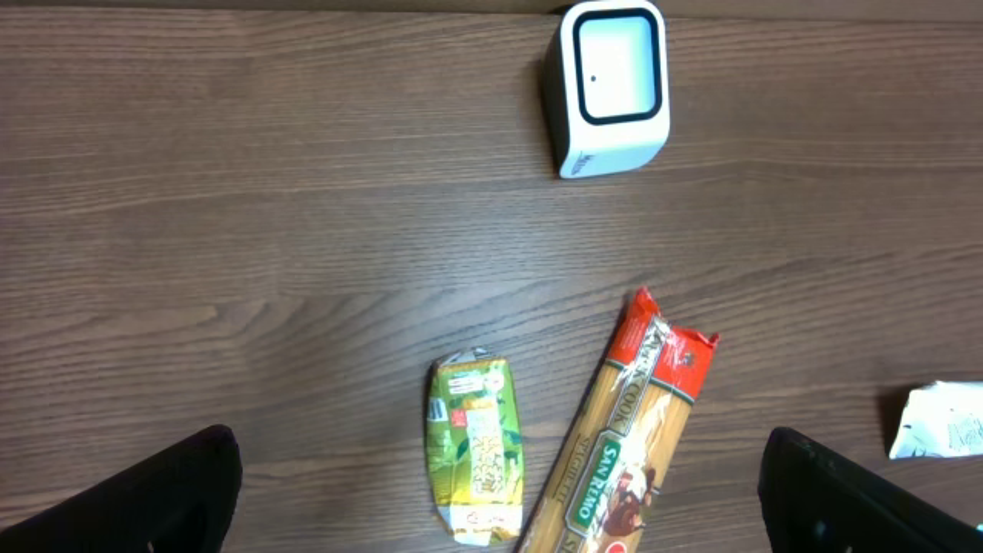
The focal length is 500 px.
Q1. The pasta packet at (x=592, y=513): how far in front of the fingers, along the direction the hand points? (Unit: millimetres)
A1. around 186 millimetres

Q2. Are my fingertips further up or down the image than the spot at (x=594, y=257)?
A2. down

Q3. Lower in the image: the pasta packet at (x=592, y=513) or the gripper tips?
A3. the pasta packet at (x=592, y=513)

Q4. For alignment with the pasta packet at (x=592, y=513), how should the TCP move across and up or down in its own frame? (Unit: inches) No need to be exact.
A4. 3 inches right, then 10 inches down

